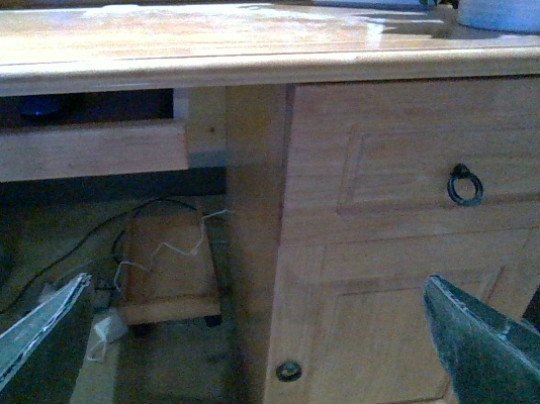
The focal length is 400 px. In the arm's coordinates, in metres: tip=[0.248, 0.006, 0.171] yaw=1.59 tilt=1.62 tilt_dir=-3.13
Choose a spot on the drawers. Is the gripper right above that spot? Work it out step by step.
Drawers: pixel (383, 165)
Where the gripper would land: (253, 313)
Error right in the picture ≈ 0.163 m
Error up in the picture ≈ 0.322 m
Picture right, in the arm's axes = (cos(yaw), sin(yaw)) = (cos(1.59), sin(1.59)) = (-0.019, 1.000)
Picture up, in the arm's axes = (-sin(yaw), cos(yaw)) = (-1.000, -0.019)
Move = error right * picture right + error up * picture up = 0.163 * (-0.019, 1.000) + 0.322 * (-1.000, -0.019) = (-0.325, 0.157) m
Target = tip + move = (0.248, 0.006) + (-0.325, 0.157) = (-0.077, 0.163) m
Length of the move = sqrt((-0.325)^2 + 0.157^2) = 0.361 m
Lined up (within 0.02 m)? 0.361 >= 0.02, so no
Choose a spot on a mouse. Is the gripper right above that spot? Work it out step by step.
Mouse: pixel (46, 109)
Where the gripper would land: (253, 313)
Error right in the picture ≈ -0.173 m
Error up in the picture ≈ 0.294 m
Picture right, in the arm's axes = (cos(yaw), sin(yaw)) = (cos(1.59), sin(1.59)) = (-0.019, 1.000)
Picture up, in the arm's axes = (-sin(yaw), cos(yaw)) = (-1.000, -0.019)
Move = error right * picture right + error up * picture up = -0.173 * (-0.019, 1.000) + 0.294 * (-1.000, -0.019) = (-0.291, -0.179) m
Target = tip + move = (0.248, 0.006) + (-0.291, -0.179) = (-0.043, -0.173) m
Length of the move = sqrt((-0.291)^2 + (-0.179)^2) = 0.342 m
Lined up (within 0.02 m)? 0.342 >= 0.02, so no
